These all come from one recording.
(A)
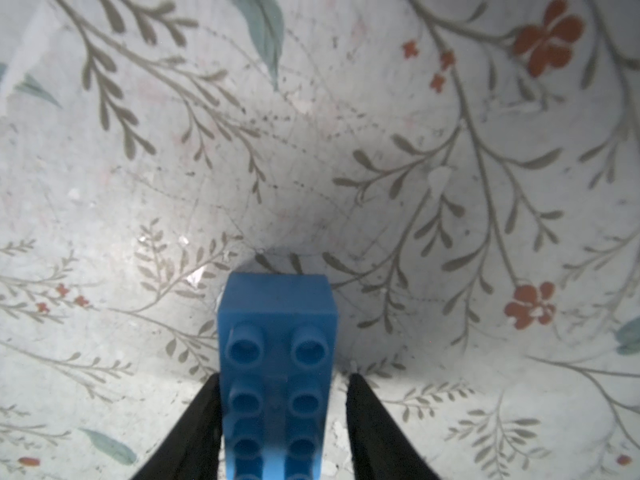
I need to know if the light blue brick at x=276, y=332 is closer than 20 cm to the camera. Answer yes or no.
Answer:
yes
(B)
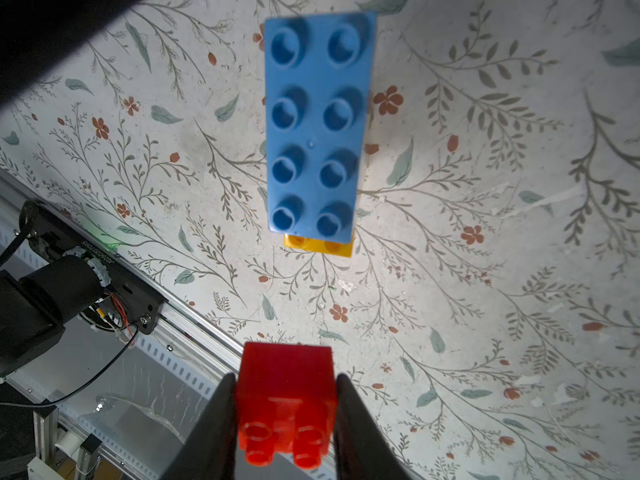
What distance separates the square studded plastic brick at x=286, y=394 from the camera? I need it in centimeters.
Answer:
8.2 cm
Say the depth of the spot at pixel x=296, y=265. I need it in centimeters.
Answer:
24.6 cm
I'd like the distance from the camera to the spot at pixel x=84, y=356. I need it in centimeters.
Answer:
40.4 cm
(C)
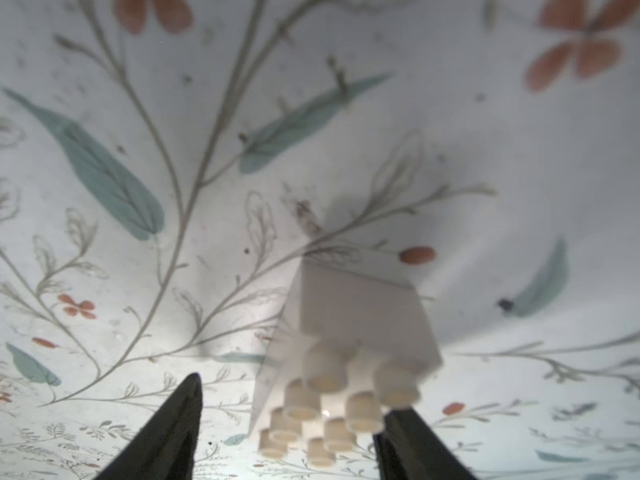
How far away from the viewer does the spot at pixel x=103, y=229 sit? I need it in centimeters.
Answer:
6.1 cm
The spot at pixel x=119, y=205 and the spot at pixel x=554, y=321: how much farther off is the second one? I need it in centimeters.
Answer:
2.6 cm
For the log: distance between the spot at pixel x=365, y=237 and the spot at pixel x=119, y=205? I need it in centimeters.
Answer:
5.7 cm
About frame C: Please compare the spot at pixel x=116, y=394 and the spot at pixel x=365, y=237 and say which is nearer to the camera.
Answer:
the spot at pixel x=365, y=237
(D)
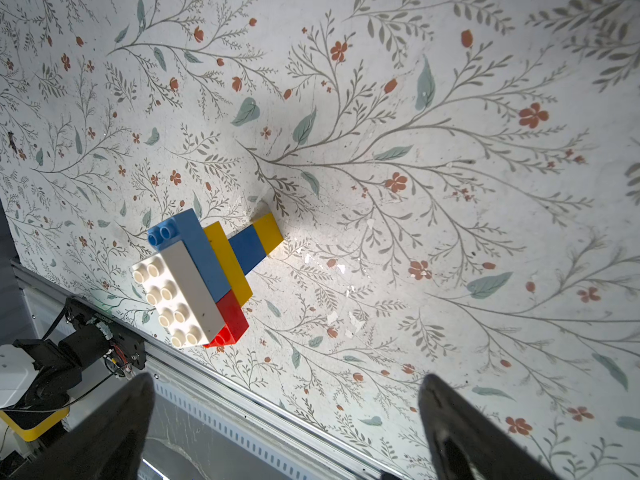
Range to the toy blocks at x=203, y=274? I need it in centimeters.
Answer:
17.8 cm
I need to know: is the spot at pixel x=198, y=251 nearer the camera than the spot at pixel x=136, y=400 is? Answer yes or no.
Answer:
no
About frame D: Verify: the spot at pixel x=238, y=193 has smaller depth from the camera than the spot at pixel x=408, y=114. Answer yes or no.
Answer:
no
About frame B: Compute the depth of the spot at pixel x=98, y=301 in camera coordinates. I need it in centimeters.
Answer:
30.7 cm
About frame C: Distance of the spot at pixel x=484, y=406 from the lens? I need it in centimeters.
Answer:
11.7 cm
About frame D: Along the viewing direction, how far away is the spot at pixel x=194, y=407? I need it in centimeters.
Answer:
45.1 cm
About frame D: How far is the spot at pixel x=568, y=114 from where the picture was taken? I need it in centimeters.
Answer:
18.9 cm
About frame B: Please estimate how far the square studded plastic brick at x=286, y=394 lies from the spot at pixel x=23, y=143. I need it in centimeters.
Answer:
38.7 cm
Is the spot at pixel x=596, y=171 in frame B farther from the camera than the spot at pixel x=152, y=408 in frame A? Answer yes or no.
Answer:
yes
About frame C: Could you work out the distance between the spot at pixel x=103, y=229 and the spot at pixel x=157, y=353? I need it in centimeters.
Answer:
5.4 cm
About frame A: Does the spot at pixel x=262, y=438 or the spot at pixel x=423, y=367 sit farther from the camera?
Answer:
the spot at pixel x=423, y=367
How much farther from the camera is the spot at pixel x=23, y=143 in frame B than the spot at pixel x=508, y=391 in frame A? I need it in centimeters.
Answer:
13.8 cm
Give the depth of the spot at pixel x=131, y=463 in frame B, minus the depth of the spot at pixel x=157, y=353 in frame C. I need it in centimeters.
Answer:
43.2 cm
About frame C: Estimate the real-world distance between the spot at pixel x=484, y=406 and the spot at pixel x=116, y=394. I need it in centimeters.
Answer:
16.1 cm
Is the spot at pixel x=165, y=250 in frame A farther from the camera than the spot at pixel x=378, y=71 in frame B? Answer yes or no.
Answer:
no
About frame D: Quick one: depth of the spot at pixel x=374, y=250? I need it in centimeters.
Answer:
25.8 cm
